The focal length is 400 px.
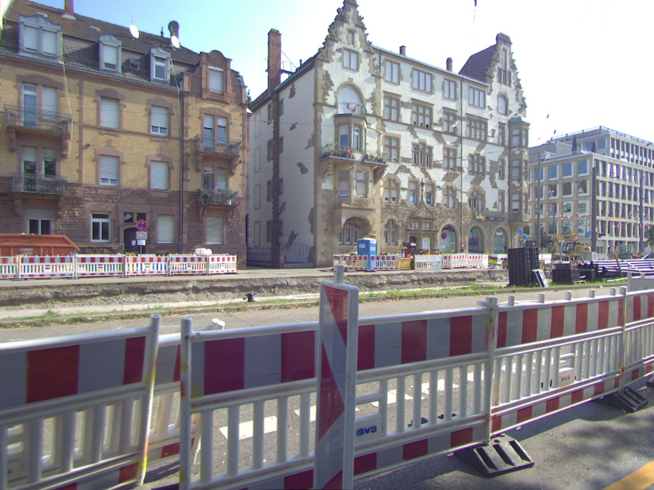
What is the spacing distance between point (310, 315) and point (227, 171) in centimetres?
2232

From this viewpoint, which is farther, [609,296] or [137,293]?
[137,293]

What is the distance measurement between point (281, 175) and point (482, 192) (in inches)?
873

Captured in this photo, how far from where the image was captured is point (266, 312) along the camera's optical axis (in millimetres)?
8027

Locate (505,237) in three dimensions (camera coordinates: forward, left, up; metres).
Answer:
(46.65, -20.14, 0.83)

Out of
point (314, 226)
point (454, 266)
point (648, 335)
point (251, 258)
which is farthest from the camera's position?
point (251, 258)

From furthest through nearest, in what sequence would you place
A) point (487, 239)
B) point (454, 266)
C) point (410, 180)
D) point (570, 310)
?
point (487, 239) > point (410, 180) > point (454, 266) > point (570, 310)

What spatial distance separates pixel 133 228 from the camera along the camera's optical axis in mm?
22579

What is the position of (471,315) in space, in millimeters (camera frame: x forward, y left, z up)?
(8276, -2903, -1381)

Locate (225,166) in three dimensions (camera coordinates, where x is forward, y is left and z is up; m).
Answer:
(28.27, 7.26, 5.37)

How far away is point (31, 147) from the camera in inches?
870

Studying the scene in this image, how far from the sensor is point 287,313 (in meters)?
8.10

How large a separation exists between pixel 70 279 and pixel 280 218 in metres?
22.4

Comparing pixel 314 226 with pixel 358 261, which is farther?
pixel 314 226

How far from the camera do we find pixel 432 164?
40.0 m

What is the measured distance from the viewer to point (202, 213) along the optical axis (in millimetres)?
26852

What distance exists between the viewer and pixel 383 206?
119 feet

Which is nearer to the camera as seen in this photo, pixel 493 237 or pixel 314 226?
pixel 314 226

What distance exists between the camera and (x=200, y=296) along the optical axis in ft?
50.2

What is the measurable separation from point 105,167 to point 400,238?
24737 millimetres

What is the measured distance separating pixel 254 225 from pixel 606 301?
126 ft

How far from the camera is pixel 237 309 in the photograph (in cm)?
828

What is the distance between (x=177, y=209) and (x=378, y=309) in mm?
21262
